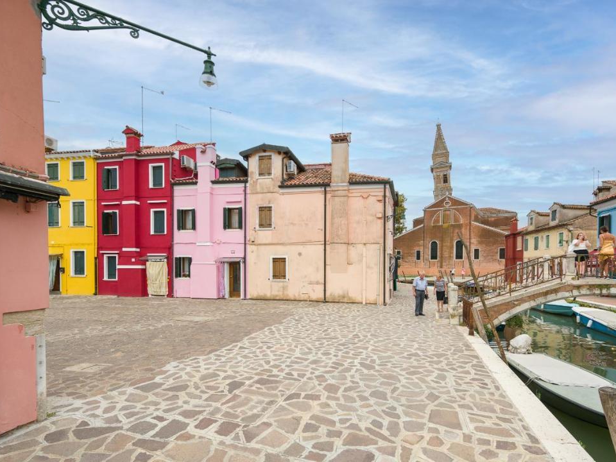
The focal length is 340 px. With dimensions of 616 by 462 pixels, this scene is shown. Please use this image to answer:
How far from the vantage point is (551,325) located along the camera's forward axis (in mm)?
19773

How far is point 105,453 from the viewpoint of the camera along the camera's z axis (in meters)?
4.18

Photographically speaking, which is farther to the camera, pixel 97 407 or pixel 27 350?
pixel 97 407

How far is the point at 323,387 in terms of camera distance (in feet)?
20.1

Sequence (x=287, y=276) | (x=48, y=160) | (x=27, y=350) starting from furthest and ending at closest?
1. (x=48, y=160)
2. (x=287, y=276)
3. (x=27, y=350)

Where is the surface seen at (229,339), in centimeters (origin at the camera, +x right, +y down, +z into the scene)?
(-219, 308, 997)

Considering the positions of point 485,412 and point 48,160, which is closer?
point 485,412

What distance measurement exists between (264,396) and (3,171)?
4698 mm

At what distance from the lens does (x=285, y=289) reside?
63.7 feet

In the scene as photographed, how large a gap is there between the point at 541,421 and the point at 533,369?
5.21 metres

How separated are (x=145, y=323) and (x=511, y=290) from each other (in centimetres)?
1376

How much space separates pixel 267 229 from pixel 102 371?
13.0 meters

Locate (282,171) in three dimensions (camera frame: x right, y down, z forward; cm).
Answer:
(-140, -342, 1971)

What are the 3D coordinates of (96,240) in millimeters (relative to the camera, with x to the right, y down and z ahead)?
(-13190, 626, 22796)

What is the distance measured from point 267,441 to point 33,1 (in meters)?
6.50

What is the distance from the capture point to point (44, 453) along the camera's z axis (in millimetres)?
4163

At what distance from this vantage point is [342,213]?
723 inches

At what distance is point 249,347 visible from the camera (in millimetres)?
8939

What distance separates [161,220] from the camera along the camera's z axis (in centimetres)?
2183

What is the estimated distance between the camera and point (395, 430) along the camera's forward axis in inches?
180

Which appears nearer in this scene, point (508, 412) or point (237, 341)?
point (508, 412)

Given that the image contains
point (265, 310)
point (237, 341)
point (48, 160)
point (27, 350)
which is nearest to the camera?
point (27, 350)

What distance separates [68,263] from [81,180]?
5326 mm
